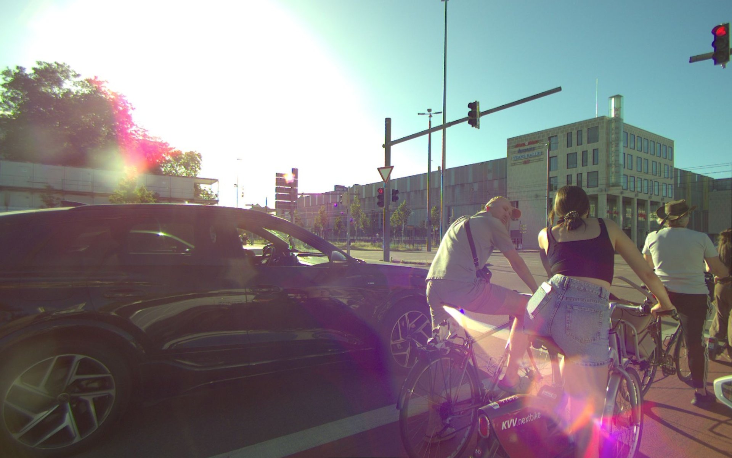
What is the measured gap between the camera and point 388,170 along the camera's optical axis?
16.2 meters

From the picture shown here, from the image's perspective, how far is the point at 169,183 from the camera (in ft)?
146

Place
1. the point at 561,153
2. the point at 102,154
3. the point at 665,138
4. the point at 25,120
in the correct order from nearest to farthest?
the point at 25,120 → the point at 102,154 → the point at 561,153 → the point at 665,138

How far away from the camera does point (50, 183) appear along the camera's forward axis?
118ft

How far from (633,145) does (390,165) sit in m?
68.7

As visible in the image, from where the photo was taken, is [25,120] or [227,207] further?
[25,120]

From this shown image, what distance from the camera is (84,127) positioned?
52.6 m

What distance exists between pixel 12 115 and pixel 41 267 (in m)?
64.9

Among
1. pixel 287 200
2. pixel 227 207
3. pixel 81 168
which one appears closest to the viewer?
pixel 227 207

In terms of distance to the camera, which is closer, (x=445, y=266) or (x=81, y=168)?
(x=445, y=266)

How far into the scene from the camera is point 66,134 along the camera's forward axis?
4493cm

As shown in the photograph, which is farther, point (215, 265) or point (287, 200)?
point (287, 200)

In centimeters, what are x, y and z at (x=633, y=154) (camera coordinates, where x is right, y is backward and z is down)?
(4668, -6609, -1304)

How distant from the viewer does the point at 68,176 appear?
39.5 m

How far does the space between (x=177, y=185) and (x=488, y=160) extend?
58279 mm

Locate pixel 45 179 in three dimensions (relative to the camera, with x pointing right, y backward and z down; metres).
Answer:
(-33.06, -38.44, -5.18)

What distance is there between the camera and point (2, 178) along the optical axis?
3670 cm

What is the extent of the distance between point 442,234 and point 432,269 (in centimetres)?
26

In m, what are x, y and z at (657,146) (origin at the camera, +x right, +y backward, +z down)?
(54.93, -71.31, -15.52)

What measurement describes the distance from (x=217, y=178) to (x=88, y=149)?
49.7 ft

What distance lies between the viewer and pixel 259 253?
15.2 feet

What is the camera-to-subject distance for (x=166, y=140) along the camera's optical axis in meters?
65.3

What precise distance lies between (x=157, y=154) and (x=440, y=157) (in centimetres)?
5803
